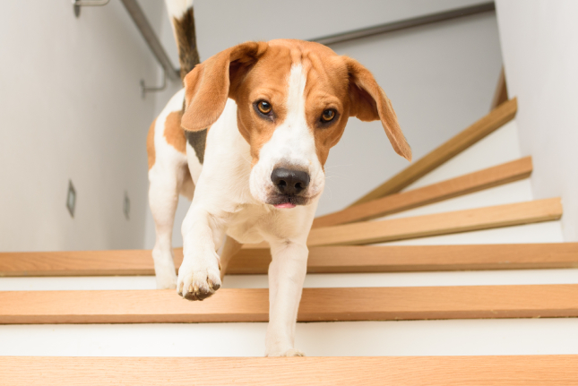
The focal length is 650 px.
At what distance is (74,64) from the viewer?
2.92 m

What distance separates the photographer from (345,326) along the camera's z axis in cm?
165

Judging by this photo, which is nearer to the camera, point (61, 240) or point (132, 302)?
point (132, 302)

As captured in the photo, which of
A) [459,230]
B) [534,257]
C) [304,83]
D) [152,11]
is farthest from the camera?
[152,11]

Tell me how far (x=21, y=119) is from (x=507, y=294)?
1.77 metres

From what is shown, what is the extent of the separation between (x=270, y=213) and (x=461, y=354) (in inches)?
22.6

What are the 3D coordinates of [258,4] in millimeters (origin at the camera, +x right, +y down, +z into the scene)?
(-230, -1419, 4857)

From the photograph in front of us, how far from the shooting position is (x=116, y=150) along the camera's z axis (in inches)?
139

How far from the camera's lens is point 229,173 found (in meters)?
1.59

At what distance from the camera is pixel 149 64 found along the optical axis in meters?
4.17

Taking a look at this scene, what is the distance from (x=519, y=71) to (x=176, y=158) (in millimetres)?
1632

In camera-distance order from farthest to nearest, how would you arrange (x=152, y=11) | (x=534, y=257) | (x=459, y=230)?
(x=152, y=11)
(x=459, y=230)
(x=534, y=257)

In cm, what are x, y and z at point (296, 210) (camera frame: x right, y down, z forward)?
(2, 4, 158)

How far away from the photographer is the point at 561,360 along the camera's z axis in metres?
1.18

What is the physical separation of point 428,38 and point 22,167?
344 cm

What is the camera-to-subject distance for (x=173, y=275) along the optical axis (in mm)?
1970

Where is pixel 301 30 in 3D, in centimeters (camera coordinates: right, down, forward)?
(9, -123, 488)

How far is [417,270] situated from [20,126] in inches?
59.2

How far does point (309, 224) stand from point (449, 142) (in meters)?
1.88

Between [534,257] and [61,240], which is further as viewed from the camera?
[61,240]

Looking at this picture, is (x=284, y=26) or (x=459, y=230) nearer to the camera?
(x=459, y=230)

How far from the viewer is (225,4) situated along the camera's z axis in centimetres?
483

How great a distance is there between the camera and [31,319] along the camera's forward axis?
163 cm
